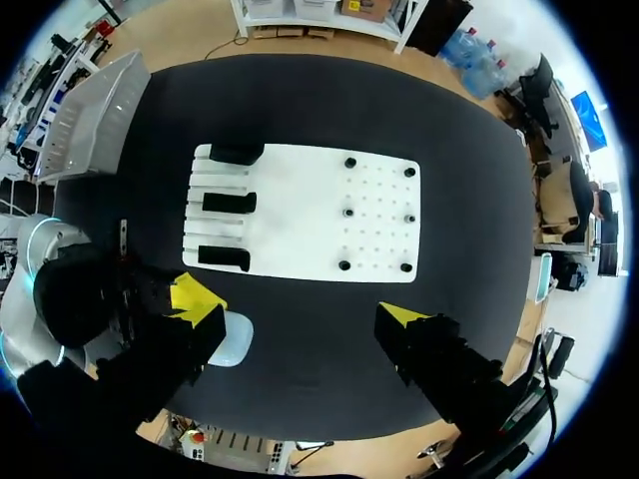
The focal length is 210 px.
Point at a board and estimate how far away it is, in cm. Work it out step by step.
Location: (300, 215)
Opposite edges: (298, 278), (308, 146)
Size in the image = √((308 - 298)² + (278 - 146)²) = 132 px
True size ≈ 15.7 cm
Distance = focal length · true size / size in the image = 210 · 15.7 / 132 = 25.0 cm
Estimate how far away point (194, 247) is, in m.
0.235
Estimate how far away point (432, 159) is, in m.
0.249
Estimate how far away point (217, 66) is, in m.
0.245
